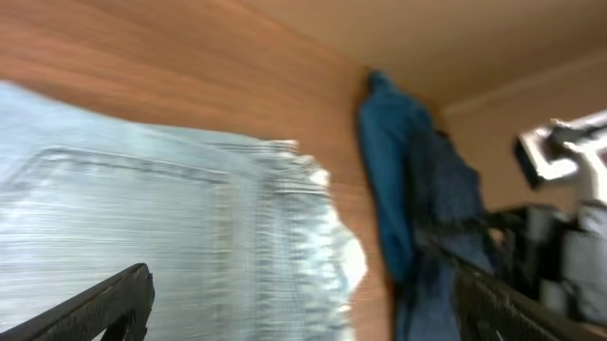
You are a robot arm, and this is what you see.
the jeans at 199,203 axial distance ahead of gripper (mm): 154
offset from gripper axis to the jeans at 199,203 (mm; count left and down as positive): [90, 68]
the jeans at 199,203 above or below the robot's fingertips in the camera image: above
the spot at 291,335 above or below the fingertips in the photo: below
